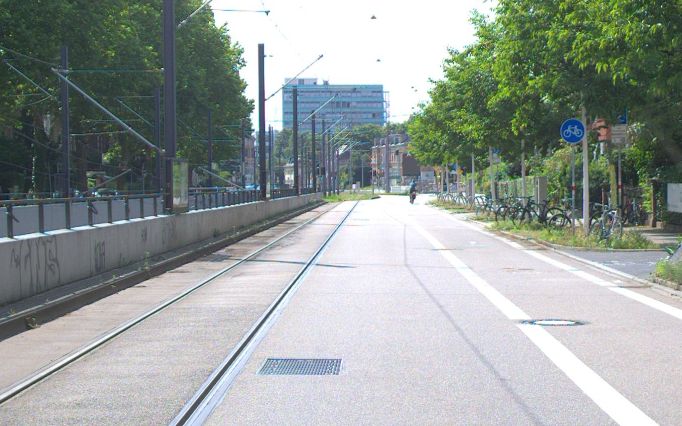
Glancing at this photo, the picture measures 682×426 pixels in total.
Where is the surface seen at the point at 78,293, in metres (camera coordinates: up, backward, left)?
(-1.02, -22.01, 3.33)

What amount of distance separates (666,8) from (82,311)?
9.93m

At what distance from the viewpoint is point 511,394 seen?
1264 centimetres

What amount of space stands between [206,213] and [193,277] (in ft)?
38.9

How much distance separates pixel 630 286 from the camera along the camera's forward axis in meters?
25.9

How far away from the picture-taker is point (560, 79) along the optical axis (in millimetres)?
40870

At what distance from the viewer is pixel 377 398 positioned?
12.3m

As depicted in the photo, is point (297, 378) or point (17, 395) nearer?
point (17, 395)

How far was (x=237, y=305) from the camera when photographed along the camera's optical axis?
21673 millimetres

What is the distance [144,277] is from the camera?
1030 inches

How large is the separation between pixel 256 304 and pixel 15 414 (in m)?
10.1

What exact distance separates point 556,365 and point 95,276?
11.7 m

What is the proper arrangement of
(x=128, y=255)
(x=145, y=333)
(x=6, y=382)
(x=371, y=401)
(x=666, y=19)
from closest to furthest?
(x=371, y=401)
(x=6, y=382)
(x=145, y=333)
(x=666, y=19)
(x=128, y=255)

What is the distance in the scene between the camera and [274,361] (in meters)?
14.8

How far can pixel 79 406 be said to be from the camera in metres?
11.8

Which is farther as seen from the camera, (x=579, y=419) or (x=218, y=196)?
(x=218, y=196)

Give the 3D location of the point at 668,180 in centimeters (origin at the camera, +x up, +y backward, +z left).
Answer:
(97, -5145, -981)

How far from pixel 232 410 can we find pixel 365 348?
4.30 m

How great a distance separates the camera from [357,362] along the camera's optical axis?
14.9m

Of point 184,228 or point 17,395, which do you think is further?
point 184,228

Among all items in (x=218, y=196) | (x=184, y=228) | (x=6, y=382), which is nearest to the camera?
(x=6, y=382)

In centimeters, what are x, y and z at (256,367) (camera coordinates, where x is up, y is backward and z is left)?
(-127, -1420, 69)

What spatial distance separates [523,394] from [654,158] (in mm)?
42997
